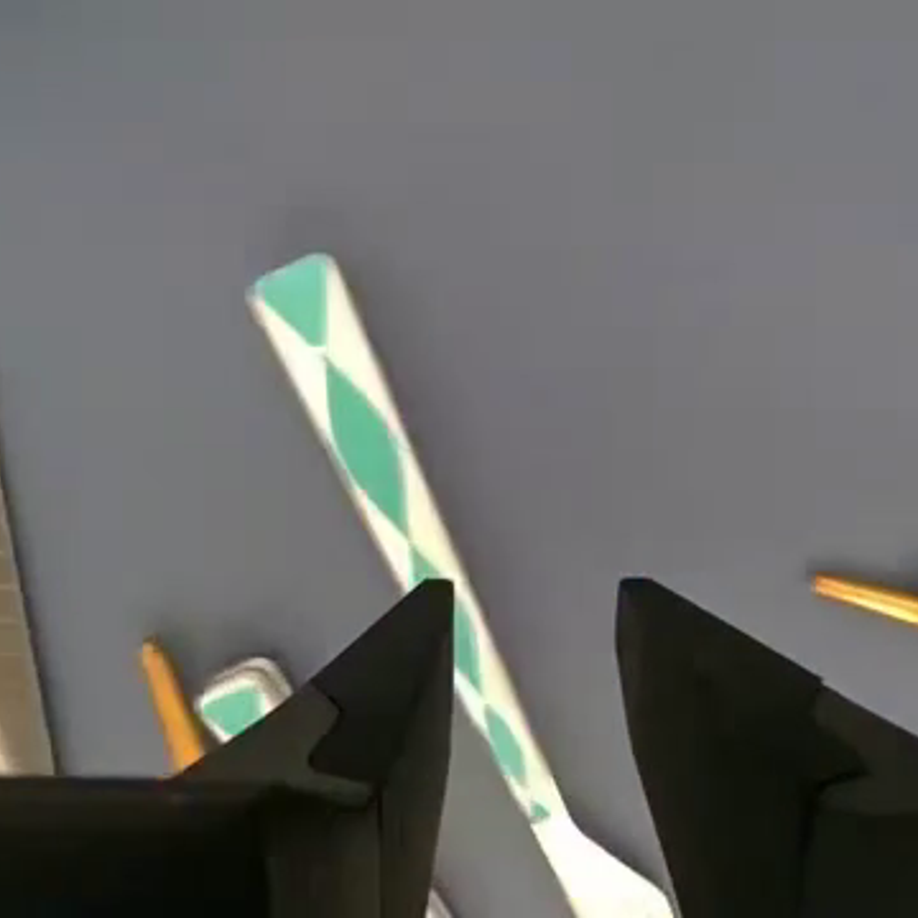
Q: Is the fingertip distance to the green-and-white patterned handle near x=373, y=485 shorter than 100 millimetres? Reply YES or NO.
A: YES.
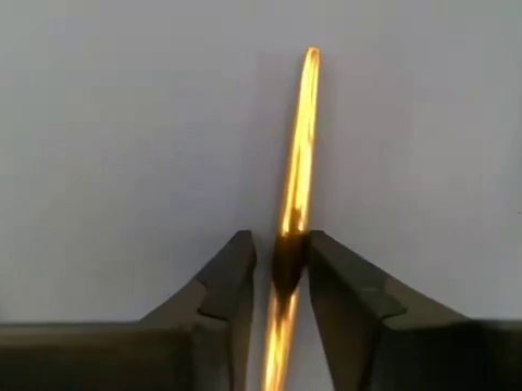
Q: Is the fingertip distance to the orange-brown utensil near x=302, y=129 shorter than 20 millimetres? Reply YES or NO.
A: NO.
